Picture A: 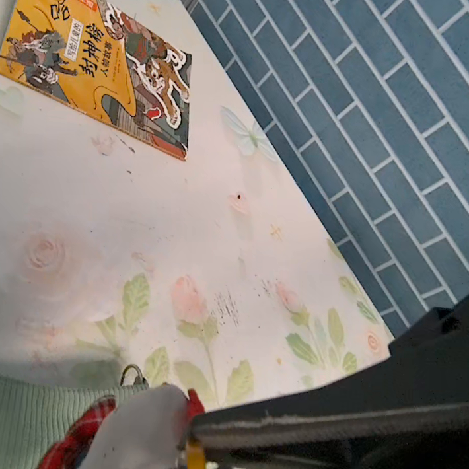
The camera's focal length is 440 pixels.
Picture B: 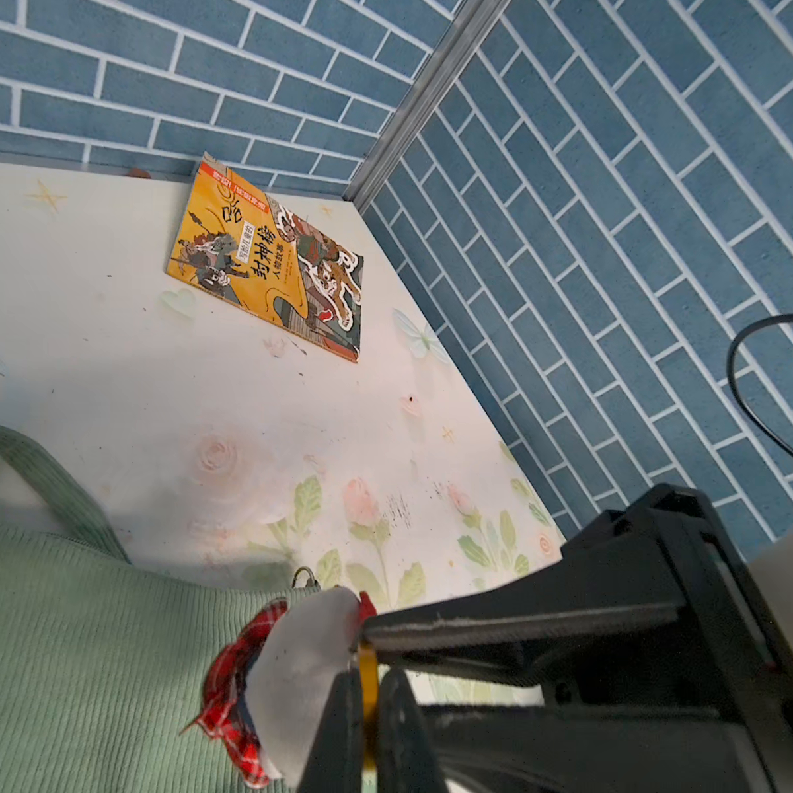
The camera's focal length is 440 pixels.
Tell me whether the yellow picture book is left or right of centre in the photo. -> Left
